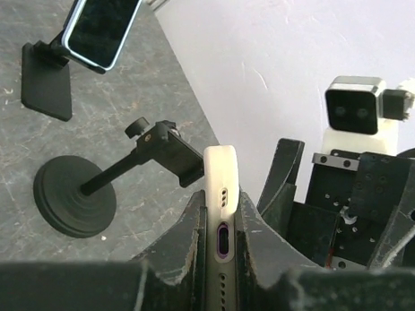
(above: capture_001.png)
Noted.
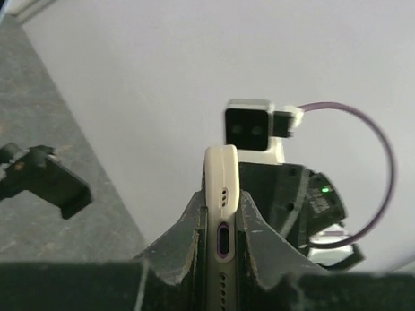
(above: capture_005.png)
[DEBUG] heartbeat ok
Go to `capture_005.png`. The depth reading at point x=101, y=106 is 88.8 cm.
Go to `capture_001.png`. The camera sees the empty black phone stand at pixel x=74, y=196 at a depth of 44.1 cm.
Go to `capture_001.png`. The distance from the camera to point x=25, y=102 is 47.0 cm.
